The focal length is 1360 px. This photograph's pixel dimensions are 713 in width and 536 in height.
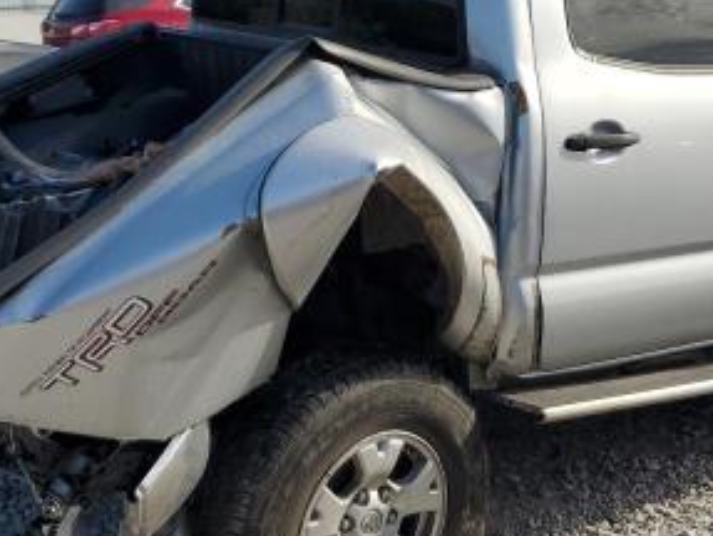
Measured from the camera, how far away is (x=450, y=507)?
144 inches

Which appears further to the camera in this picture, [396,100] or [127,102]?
[127,102]

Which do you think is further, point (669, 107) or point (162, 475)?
point (669, 107)

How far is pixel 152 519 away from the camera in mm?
3176

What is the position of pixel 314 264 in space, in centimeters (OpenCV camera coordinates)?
(-10, -1, 324)

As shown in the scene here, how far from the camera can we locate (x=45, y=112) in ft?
15.3

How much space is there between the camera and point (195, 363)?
3145 mm

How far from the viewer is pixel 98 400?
304cm

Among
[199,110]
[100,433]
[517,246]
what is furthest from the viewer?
[199,110]

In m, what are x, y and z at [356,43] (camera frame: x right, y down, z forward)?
(0.00, -0.68, 4.13)

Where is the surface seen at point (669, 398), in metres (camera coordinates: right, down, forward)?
(0.92, 0.39, 3.99)

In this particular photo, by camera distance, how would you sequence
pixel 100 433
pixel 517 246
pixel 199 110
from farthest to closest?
1. pixel 199 110
2. pixel 517 246
3. pixel 100 433

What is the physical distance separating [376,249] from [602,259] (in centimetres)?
71

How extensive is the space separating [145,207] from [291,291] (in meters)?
0.41

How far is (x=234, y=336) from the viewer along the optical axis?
3.19 metres

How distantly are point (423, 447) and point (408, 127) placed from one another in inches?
32.9

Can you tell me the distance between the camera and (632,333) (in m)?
4.00

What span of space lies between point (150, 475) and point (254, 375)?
34 centimetres

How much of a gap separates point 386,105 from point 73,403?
1081mm

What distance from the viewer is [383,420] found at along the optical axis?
344cm

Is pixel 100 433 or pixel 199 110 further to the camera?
pixel 199 110

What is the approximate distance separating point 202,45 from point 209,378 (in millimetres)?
1526

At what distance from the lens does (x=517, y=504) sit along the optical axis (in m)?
4.46
